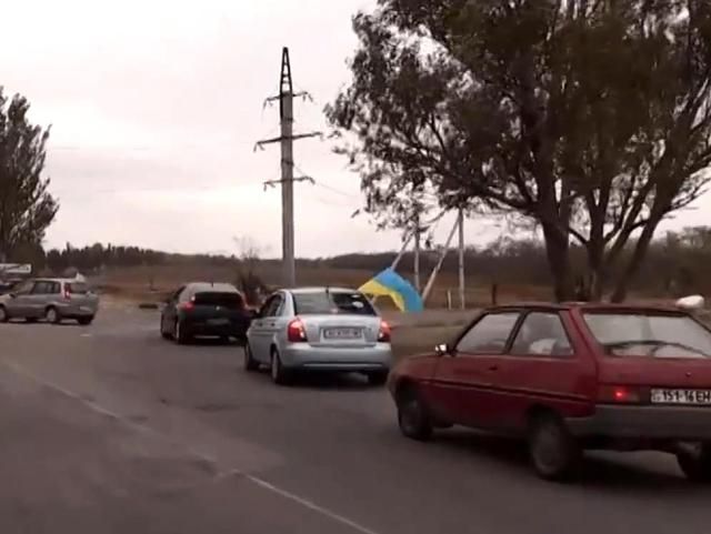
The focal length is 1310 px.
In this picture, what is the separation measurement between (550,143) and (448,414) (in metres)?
11.9

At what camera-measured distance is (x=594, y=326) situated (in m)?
10.5

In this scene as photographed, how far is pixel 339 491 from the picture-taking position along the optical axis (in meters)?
10.0

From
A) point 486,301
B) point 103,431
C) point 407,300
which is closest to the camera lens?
point 103,431

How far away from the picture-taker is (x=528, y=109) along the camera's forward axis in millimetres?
23844

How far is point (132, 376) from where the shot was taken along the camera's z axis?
21.0 meters

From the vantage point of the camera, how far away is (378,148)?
26.2 metres

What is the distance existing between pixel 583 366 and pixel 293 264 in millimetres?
30410

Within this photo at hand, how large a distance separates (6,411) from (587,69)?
11.7 meters

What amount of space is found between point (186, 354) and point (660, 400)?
58.5 ft

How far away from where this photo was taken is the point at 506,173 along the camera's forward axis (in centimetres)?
2434

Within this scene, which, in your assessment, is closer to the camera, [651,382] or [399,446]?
[651,382]

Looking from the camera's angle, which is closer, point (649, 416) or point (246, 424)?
point (649, 416)

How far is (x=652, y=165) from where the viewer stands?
23.8m

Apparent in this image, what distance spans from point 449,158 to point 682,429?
50.7 feet

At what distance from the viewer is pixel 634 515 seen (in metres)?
9.07

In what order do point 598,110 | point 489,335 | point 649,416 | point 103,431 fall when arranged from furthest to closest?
point 598,110
point 103,431
point 489,335
point 649,416

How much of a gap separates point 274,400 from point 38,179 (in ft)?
188

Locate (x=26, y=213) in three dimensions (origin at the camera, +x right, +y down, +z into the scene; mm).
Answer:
(-18208, -2948, 72500)

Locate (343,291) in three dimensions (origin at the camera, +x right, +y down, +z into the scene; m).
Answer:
(-0.18, 0.38, 20.14)

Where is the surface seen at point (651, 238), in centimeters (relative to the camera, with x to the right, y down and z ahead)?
(589, -57, 2608)

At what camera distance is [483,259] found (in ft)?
195
